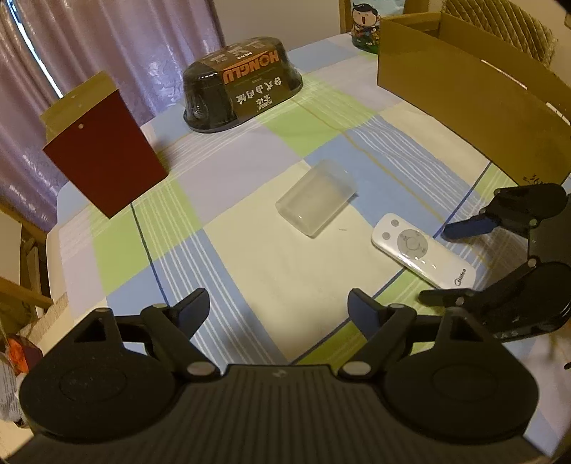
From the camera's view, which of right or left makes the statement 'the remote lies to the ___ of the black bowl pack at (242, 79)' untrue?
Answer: left
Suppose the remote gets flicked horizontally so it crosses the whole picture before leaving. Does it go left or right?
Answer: left
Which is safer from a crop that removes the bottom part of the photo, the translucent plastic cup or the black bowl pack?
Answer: the black bowl pack
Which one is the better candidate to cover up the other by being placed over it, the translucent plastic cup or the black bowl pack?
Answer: the black bowl pack
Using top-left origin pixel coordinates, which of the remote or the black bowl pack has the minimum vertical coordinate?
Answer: the black bowl pack
